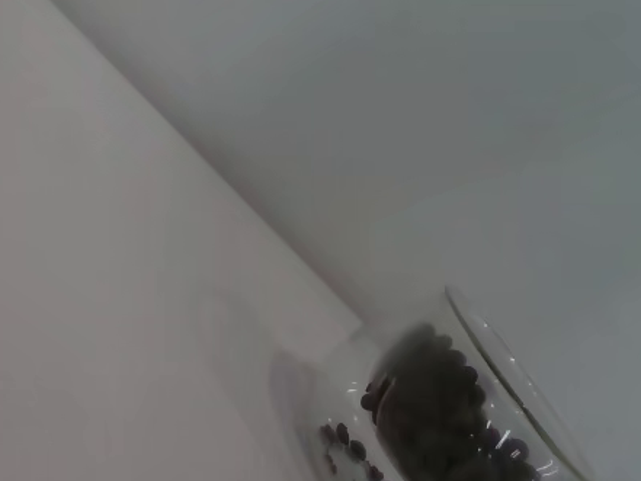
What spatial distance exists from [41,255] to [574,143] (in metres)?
0.360

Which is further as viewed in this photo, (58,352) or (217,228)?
(217,228)

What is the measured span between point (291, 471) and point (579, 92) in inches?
11.91

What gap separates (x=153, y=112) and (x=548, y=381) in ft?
1.141

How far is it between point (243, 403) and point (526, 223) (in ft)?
0.970

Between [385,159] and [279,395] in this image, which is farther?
[385,159]

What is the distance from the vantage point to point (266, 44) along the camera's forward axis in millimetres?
459

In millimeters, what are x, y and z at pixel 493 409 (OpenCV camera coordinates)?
(58, 57, 301)

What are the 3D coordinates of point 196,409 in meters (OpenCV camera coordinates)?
(-0.039, 0.054, 0.281)

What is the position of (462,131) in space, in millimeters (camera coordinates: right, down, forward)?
(81, -62, 510)

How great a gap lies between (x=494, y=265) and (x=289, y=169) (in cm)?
15.5

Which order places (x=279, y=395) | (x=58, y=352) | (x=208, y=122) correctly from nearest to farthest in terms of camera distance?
(x=58, y=352), (x=279, y=395), (x=208, y=122)

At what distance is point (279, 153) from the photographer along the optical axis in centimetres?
49.5

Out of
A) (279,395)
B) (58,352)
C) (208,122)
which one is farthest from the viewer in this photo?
(208,122)

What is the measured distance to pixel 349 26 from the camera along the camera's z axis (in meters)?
0.462

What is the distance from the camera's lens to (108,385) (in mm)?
245

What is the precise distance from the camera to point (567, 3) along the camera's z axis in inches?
18.85

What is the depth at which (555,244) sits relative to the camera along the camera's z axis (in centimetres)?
56.9

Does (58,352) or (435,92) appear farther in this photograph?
(435,92)

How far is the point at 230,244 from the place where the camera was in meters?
0.420

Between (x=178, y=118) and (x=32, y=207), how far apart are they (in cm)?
20.4

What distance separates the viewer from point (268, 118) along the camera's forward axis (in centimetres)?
48.2

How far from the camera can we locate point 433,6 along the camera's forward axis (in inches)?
18.29
